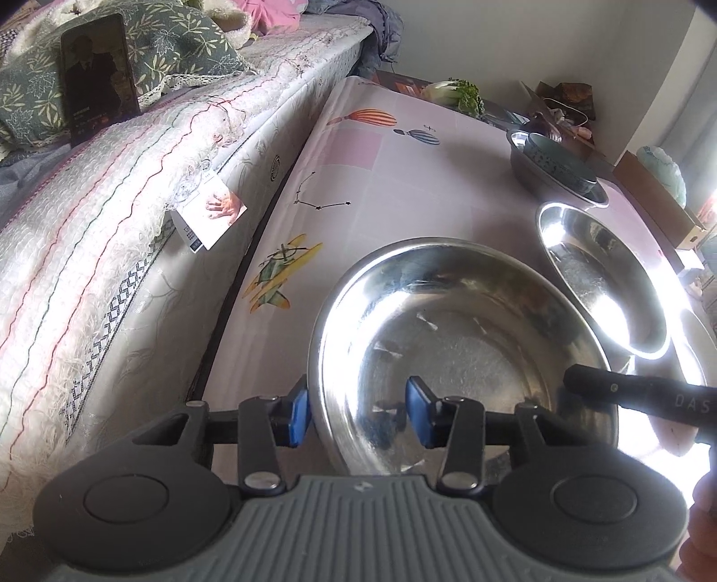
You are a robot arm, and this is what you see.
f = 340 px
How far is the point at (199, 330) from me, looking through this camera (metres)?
0.320 m from the camera.
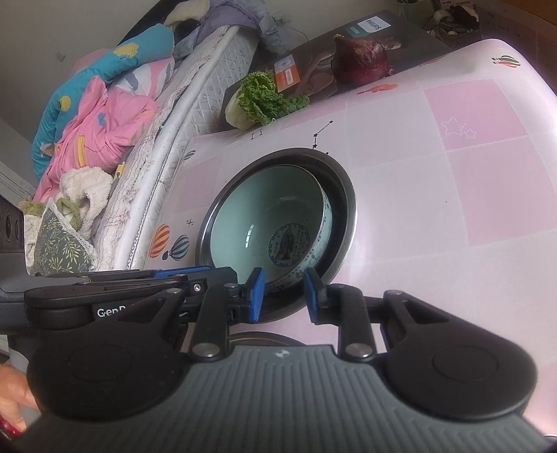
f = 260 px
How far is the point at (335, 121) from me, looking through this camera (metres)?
0.308 m from the camera.
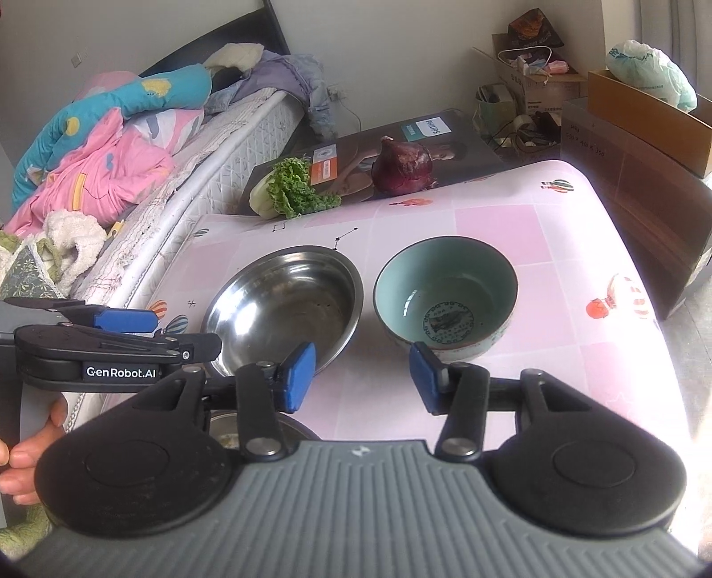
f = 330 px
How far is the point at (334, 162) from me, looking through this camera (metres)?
0.712 m from the camera.
